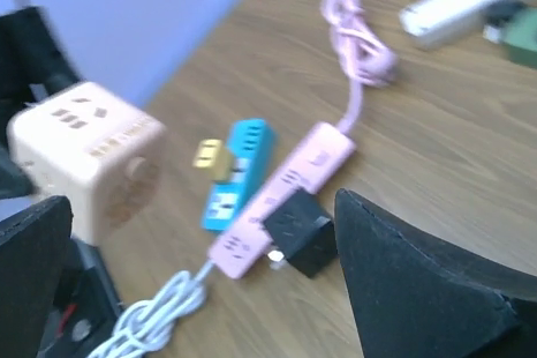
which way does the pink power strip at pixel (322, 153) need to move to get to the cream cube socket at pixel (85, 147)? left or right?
Left.
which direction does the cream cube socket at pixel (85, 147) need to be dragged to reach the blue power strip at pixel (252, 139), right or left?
Right.
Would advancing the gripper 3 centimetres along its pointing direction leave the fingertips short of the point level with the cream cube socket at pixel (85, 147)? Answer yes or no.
Yes.
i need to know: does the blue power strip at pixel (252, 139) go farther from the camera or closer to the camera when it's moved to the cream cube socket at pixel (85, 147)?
Closer.
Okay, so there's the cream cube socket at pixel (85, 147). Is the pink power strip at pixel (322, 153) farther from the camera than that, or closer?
Farther.
